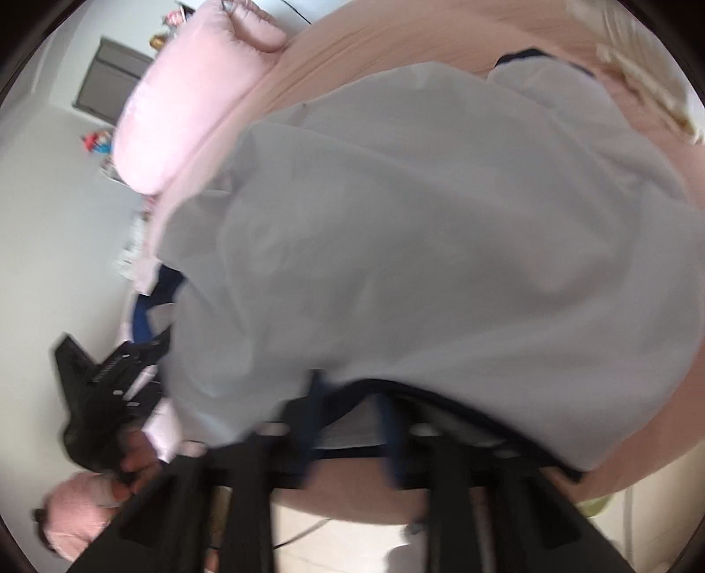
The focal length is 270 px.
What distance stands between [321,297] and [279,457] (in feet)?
0.253

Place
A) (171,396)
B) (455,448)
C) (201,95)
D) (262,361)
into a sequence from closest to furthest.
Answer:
(455,448)
(262,361)
(171,396)
(201,95)

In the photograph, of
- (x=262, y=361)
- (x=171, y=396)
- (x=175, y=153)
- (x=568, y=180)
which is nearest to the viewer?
(x=568, y=180)

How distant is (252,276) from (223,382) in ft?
0.229

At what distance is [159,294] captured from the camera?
33.2 centimetres

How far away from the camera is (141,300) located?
33.1cm

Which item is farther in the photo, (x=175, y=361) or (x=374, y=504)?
(x=175, y=361)

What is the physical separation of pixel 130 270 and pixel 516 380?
231.7 centimetres

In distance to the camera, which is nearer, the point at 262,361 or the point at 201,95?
the point at 262,361

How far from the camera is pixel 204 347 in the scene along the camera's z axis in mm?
173

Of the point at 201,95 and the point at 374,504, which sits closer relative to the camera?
the point at 374,504

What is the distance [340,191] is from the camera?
130 mm

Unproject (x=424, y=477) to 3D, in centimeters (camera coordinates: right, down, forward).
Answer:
(2.0, 4.8, 6.4)

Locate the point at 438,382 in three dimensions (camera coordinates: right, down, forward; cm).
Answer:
(3.3, 2.9, 9.8)

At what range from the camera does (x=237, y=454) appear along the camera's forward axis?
6.6cm

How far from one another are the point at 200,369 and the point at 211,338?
25mm

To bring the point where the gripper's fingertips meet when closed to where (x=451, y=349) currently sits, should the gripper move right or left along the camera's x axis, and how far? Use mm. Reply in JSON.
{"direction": "right", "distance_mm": 37}

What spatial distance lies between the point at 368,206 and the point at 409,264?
1.40 inches

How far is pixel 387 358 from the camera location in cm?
10.9

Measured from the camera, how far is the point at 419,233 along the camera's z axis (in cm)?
11.5

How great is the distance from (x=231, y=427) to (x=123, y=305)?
214.7 cm

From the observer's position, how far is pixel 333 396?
0.373 feet

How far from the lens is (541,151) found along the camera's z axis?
9.5cm

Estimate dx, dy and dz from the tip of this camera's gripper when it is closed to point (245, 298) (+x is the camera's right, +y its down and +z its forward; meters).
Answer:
(-0.063, -0.042, 0.021)

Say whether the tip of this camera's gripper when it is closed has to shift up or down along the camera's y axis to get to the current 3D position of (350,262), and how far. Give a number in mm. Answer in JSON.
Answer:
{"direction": "up", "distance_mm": 57}

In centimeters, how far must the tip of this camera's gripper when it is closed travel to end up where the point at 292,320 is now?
4.3

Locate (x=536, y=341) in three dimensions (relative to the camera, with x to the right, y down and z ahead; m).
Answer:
(0.069, 0.013, 0.085)
